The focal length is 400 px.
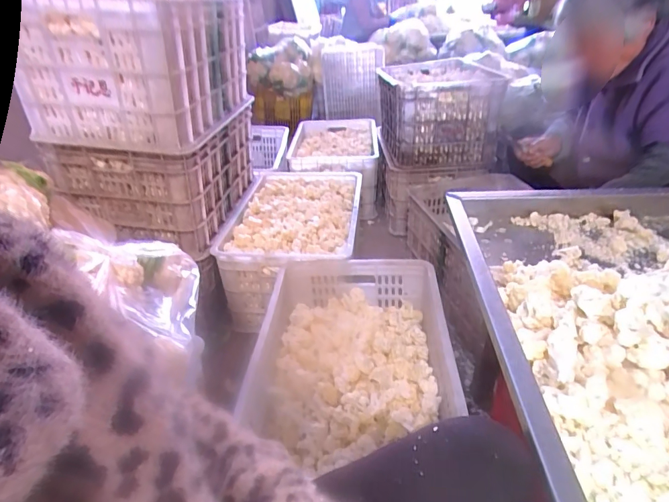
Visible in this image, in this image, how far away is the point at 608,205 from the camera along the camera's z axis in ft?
2.642

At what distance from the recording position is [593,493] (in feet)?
1.239

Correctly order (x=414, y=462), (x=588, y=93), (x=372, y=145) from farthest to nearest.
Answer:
(x=372, y=145), (x=588, y=93), (x=414, y=462)

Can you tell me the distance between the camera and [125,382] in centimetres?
17.2

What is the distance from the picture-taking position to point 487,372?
3.211 feet

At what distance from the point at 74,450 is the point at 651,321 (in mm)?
576

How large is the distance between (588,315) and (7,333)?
1.895 ft

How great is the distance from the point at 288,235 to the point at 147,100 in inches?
18.24

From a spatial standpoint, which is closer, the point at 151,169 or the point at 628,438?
the point at 628,438

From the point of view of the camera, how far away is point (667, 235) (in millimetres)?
765

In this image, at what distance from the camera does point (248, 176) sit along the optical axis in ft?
4.522

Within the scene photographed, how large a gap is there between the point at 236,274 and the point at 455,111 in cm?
83.9

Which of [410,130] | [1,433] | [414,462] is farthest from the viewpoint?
[410,130]

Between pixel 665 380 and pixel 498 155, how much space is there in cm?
108.1

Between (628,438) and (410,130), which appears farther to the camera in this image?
(410,130)

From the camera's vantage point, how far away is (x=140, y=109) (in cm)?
82.1

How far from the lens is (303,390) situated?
79.7cm

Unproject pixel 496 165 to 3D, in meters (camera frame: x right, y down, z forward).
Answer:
(0.574, -0.304, 1.429)

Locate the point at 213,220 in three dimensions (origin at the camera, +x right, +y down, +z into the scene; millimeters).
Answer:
(-326, -82, 1081)

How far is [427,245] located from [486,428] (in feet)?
2.787

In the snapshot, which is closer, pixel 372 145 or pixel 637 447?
pixel 637 447

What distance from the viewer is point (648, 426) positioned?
0.408 m

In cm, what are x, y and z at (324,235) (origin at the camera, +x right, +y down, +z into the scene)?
(-2.8, -4.4, 111.4)
